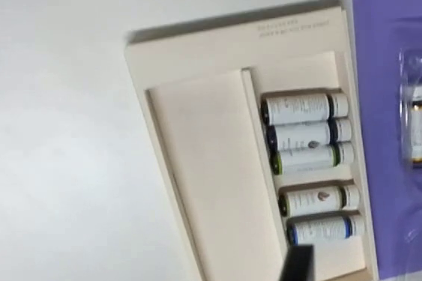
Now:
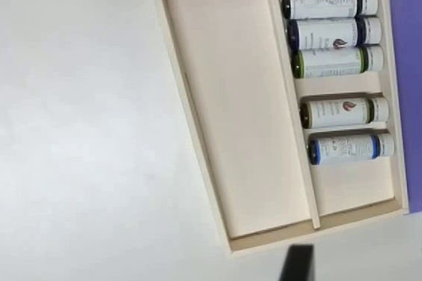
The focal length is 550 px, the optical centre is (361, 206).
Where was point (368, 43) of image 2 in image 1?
[340, 141]
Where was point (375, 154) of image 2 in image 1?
[348, 235]
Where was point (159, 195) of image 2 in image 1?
[149, 280]
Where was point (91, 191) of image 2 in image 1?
[86, 280]
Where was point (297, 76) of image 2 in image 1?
[276, 173]
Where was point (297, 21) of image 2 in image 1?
[275, 127]
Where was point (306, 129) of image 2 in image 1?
[285, 216]
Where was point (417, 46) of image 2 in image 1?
[384, 138]
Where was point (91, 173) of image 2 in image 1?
[86, 265]
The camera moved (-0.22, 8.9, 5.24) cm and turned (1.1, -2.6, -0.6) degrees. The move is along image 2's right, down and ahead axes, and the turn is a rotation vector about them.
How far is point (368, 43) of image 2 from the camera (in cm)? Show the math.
Same point in image 1: (340, 141)
Lens distortion: small
Without the rotation = (340, 141) rotated by (-1.1, 2.6, 0.6) degrees = (366, 152)
Shift in y = 152 - 43 = 109 px
Pixels from centre = 152 - 206 = -54 px
Depth = (focal length × move down - pixels from centre × move ahead) / shift = (550 × 8.9 - (-54) × 5.24) / 109 = (4895 - (-282.96)) / 109 = 5177.96 / 109 = 47.5 cm
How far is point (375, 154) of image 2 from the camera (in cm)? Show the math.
Same point in image 1: (348, 235)
Lens distortion: small
Without the rotation = (348, 235) rotated by (-1.1, 2.6, 0.6) degrees = (373, 246)
Shift in y = 246 - 154 = 92 px
Pixels from centre = 246 - 206 = 40 px
Depth = (focal length × move down - pixels from centre × move ahead) / shift = (550 × 8.9 - 40 × 5.24) / 92 = (4895 - 209.6) / 92 = 4685.4 / 92 = 50.9 cm
